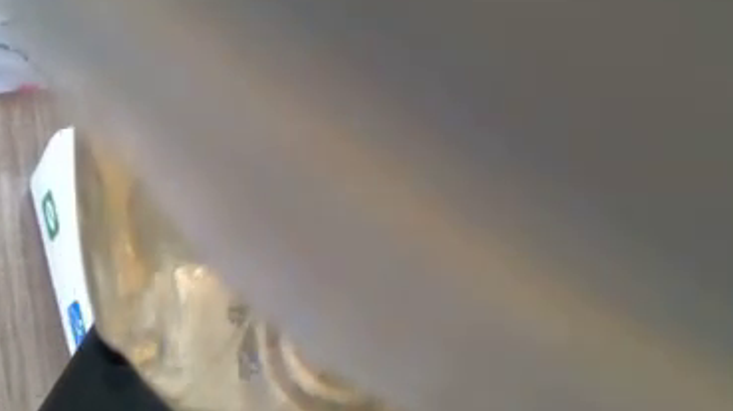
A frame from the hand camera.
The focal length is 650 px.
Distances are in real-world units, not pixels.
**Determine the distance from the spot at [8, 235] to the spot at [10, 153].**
37 millimeters

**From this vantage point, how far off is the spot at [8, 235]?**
252 millimeters

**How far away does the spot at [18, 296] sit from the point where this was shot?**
245 millimeters

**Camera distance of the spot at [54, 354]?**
244 millimeters

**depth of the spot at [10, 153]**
266 millimeters

